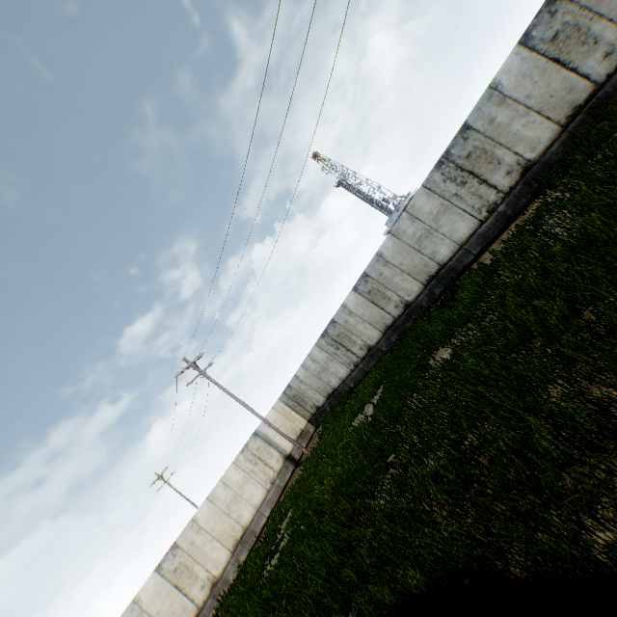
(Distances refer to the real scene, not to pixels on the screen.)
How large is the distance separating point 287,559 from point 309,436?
42.5 feet

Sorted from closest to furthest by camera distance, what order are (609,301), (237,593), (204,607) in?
(609,301) → (237,593) → (204,607)

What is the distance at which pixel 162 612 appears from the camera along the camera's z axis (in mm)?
14102

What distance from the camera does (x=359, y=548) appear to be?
6.45 metres

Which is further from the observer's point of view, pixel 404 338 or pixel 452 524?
pixel 404 338

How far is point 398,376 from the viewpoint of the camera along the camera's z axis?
11.8 meters

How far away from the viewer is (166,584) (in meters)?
14.8

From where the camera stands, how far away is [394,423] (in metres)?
9.30

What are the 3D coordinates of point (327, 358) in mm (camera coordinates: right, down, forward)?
(1210, 3196, 19859)

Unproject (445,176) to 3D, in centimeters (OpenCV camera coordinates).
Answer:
(554, -530, 1243)

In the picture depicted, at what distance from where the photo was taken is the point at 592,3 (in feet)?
29.2

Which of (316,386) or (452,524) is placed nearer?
(452,524)

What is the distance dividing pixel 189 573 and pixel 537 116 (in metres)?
24.5

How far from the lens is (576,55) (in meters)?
9.47

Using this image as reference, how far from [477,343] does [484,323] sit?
70cm

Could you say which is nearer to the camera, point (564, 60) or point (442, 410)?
point (442, 410)

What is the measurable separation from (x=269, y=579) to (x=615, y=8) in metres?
20.2

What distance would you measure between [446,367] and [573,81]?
391 inches

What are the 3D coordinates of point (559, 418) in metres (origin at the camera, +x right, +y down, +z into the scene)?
(3.02, 1.33, 3.71)

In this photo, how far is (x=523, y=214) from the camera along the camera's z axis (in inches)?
443

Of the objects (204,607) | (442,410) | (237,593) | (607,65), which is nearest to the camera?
(442,410)

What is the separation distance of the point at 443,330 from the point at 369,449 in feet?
14.9

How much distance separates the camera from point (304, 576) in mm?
8156
